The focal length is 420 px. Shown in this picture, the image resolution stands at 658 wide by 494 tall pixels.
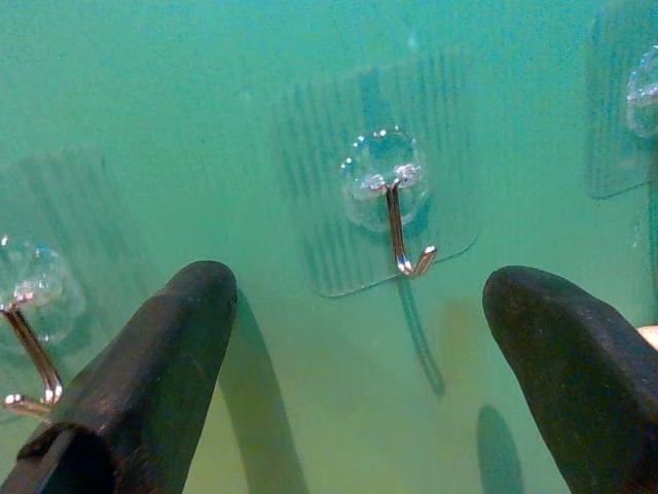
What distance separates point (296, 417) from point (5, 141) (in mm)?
102

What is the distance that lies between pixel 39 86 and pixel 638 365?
11.7cm

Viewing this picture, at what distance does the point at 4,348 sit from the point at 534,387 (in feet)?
0.39

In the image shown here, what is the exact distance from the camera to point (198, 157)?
9.5 cm

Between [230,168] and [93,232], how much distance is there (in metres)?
0.03

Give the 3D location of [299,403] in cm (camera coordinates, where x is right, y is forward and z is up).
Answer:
(-1.0, 12.8, -4.6)

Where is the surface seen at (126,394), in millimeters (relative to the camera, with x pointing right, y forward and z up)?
(-29, 58, -20)

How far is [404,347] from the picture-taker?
0.434ft

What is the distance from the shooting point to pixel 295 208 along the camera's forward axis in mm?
105

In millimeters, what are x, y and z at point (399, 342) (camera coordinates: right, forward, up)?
(21, 131, -28)

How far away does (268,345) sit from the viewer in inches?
4.61

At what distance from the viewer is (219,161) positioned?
97mm

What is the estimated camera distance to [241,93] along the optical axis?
0.306 feet

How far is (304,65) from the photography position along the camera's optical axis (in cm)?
9.5

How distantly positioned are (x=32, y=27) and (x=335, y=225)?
0.07m

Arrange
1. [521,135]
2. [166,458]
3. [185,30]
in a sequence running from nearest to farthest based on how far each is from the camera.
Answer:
[166,458], [185,30], [521,135]

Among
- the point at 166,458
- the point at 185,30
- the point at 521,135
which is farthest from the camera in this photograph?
the point at 521,135

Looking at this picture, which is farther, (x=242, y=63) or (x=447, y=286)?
(x=447, y=286)

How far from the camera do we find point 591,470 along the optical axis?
67mm

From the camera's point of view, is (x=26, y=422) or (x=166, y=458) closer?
(x=166, y=458)

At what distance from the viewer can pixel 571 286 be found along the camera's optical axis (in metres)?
0.08

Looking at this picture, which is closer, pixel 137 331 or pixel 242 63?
pixel 137 331
